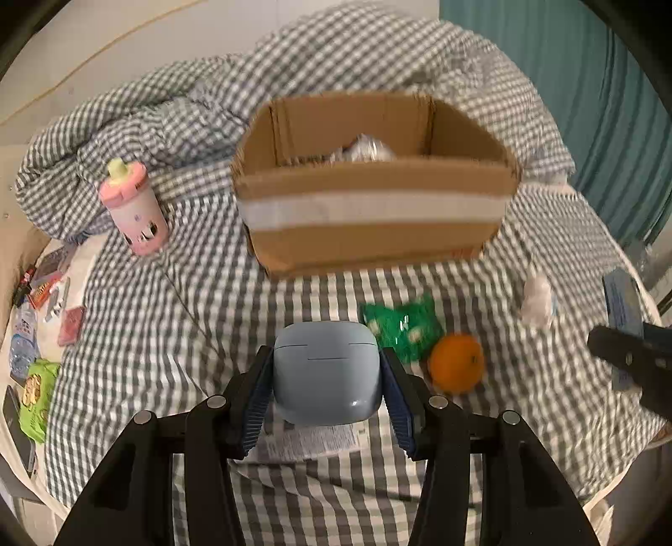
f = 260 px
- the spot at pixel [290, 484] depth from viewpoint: 15 centimeters
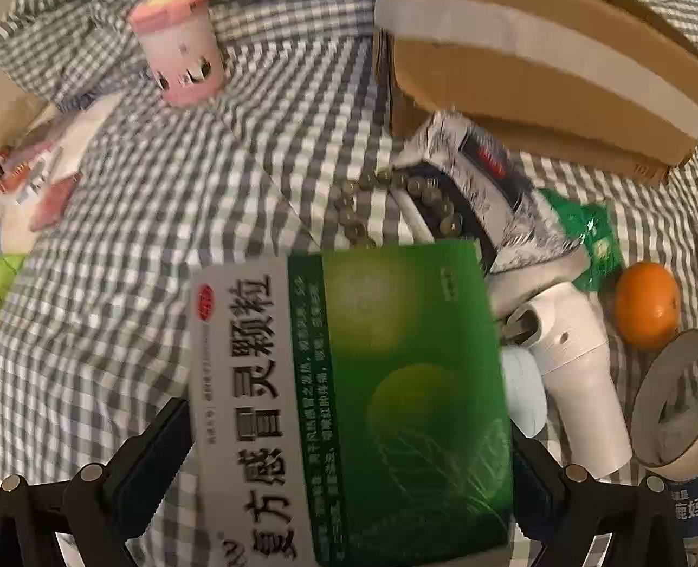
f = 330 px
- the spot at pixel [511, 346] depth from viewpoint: 14 centimeters
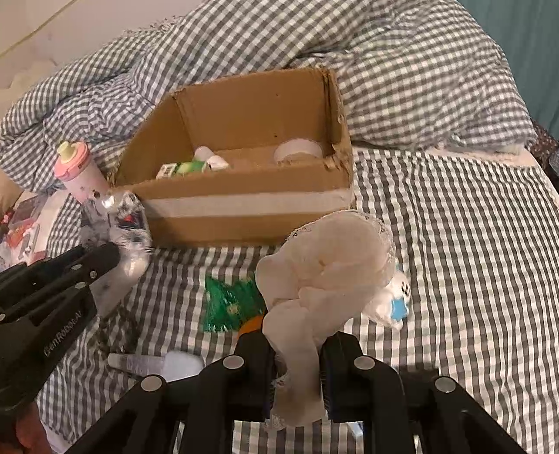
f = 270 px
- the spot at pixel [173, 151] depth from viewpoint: 39 centimeters
